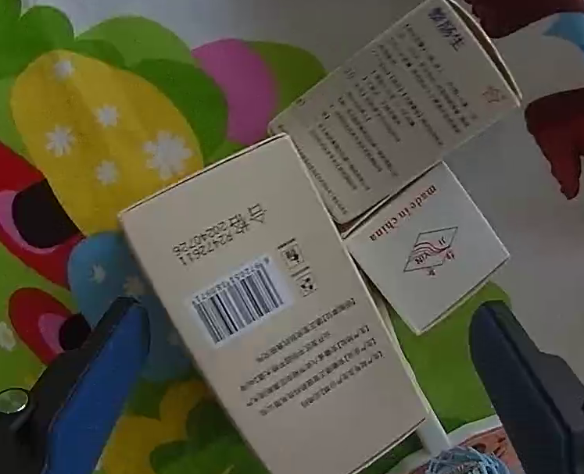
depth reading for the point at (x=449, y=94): 0.127 m
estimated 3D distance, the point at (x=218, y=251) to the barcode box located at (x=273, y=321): 0.023 m
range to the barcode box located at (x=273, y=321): 0.123 m
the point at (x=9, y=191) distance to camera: 0.148 m
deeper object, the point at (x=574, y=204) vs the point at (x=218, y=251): The point at (x=574, y=204)
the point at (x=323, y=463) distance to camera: 0.125 m
